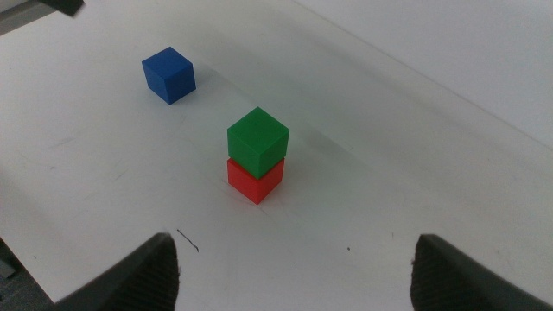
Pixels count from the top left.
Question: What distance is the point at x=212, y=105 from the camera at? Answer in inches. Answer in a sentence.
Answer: From the viewpoint of this photo, the point at x=212, y=105 is 22.8 inches away.

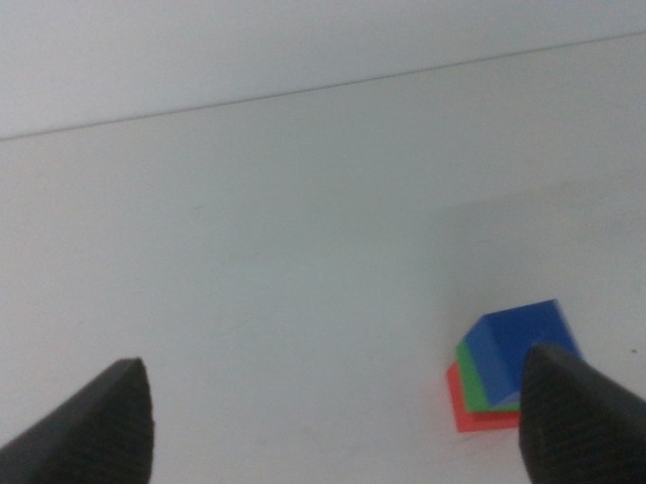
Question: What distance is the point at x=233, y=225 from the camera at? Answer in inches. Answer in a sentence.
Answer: From the viewpoint of this photo, the point at x=233, y=225 is 23.0 inches away.

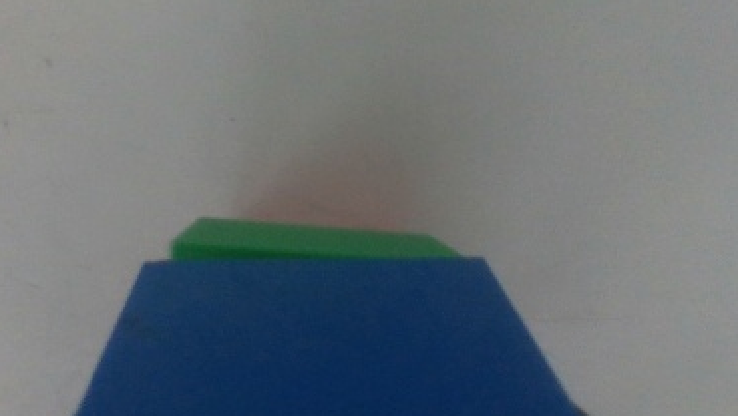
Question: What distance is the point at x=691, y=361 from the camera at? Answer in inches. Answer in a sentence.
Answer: From the viewpoint of this photo, the point at x=691, y=361 is 10.4 inches away.

